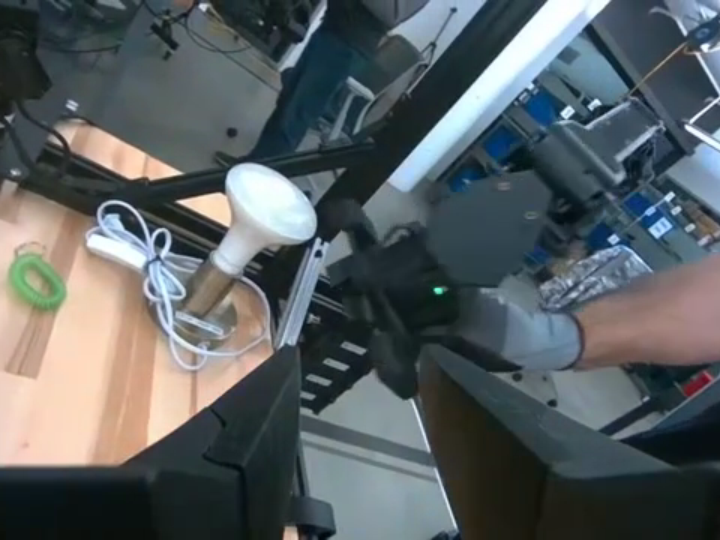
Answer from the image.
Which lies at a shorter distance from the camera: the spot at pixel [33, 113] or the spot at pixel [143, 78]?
spot at pixel [33, 113]
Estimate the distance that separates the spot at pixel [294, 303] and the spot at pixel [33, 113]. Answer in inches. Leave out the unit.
14.4
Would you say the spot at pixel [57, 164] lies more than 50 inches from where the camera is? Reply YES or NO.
NO
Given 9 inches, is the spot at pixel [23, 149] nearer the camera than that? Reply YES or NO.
NO
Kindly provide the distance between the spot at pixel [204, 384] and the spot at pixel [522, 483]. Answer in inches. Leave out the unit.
17.1
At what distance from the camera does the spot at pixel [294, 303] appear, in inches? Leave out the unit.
22.9
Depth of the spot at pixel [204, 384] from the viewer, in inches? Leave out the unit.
18.0
